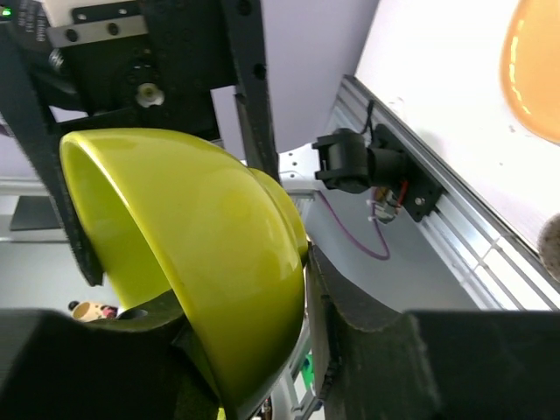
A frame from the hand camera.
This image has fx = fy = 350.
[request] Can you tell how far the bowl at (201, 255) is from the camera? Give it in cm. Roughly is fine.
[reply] Roughly 8 cm.
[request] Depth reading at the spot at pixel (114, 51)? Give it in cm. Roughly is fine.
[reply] Roughly 17 cm.
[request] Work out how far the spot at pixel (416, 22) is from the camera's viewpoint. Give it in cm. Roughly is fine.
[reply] Roughly 54 cm.
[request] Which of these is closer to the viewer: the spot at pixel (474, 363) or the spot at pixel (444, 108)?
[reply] The spot at pixel (474, 363).
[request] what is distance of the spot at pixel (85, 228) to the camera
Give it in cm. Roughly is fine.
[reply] Roughly 15 cm.
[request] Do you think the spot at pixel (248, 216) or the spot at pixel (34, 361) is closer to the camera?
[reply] The spot at pixel (34, 361).
